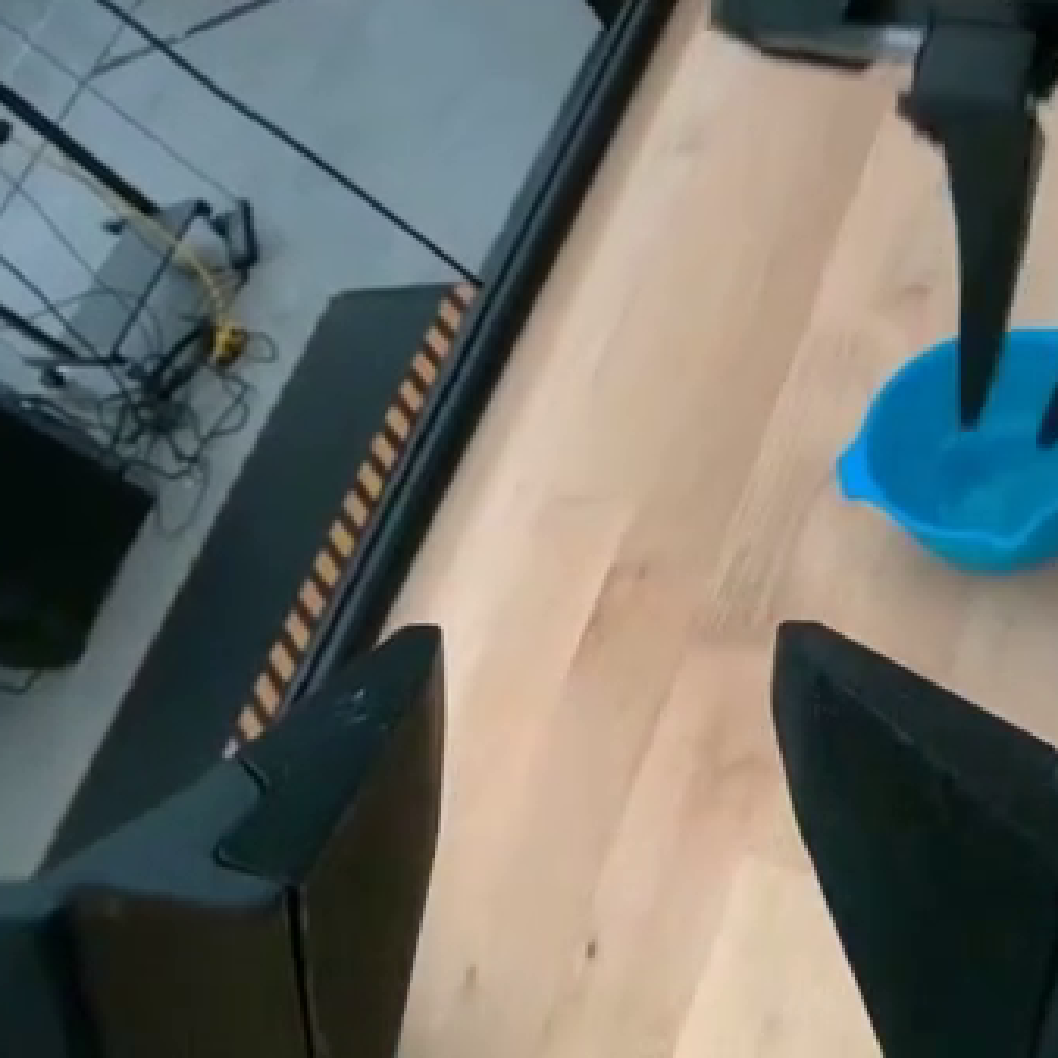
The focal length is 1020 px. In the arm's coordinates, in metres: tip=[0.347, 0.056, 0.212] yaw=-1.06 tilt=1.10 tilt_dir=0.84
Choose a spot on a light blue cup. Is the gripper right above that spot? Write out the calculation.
Light blue cup: at (981, 496)
Spot straight below the gripper: (1039, 1024)
Error right in the image ~ 0.030 m (measured in the arm's xy plane; from this camera angle, the point appears left of the landing spot)
Error up in the image ~ 0.153 m
Image right, in the arm's axes = (cos(yaw), sin(yaw)) = (cos(-1.06), sin(-1.06)) = (0.489, -0.872)
Image up, in the arm's axes = (-sin(yaw), cos(yaw)) = (0.872, 0.489)
Move = error right * image right + error up * image up = 0.030 * (0.489, -0.872) + 0.153 * (0.872, 0.489) = (0.148, 0.049) m
New position = tip + move = (0.347, 0.056) + (0.148, 0.049) = (0.495, 0.105) m
Length of the move = sqrt(0.148**2 + 0.049**2) = 0.156 m
Lined up (within 0.02 m)? 0.156 >= 0.02, so no
